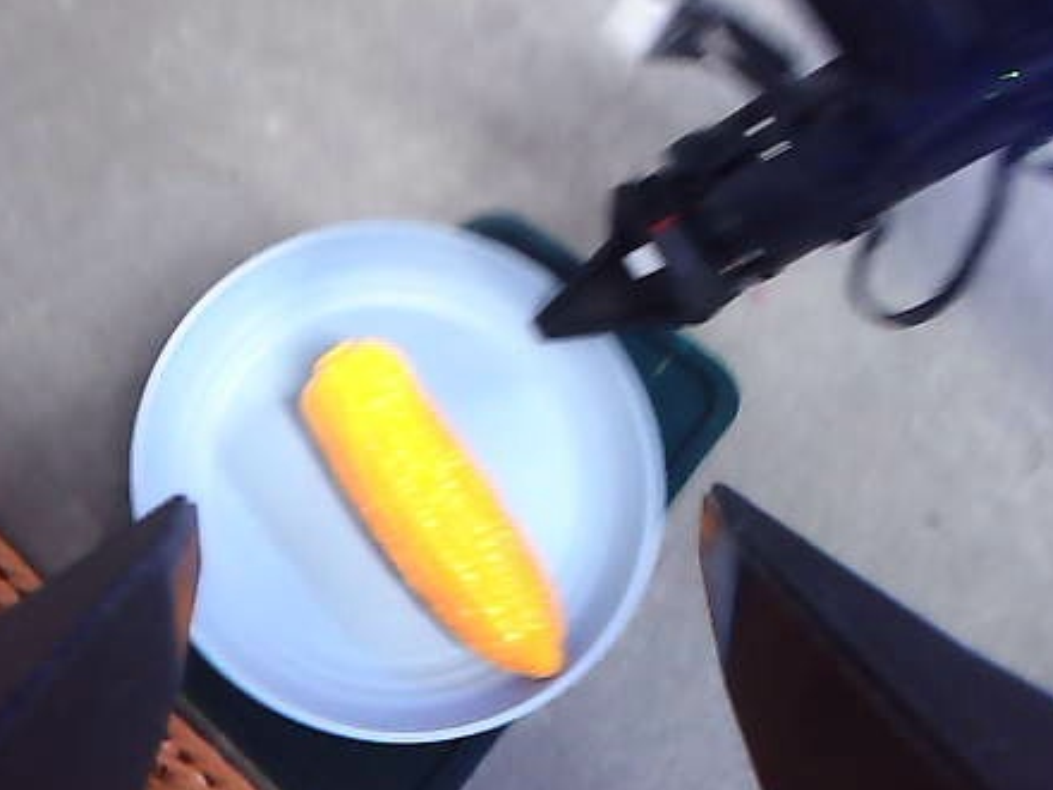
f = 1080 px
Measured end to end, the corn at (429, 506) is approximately 15 centimeters.
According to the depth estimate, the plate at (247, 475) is 46 centimeters from the camera.
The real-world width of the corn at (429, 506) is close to 5 centimeters.
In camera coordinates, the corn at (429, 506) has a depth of 42 centimeters.
